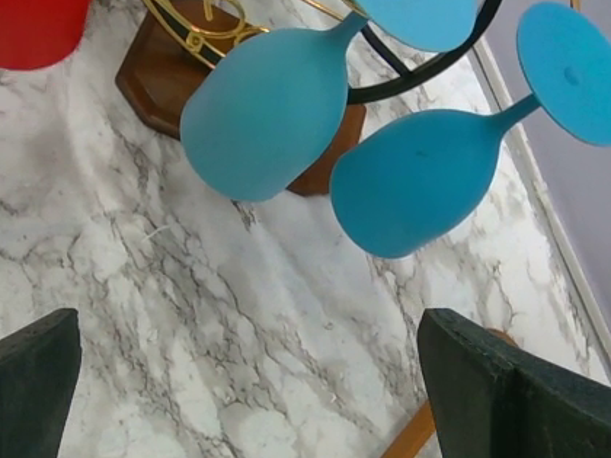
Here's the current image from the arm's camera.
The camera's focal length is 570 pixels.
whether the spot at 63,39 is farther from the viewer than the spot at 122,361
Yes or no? no
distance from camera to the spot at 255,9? about 54.9 cm
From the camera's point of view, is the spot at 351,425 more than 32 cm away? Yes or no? yes
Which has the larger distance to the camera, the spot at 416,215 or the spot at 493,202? the spot at 493,202
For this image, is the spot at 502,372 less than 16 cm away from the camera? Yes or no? yes
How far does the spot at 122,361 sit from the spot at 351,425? about 18.7 cm
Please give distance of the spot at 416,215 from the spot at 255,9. about 30.6 cm
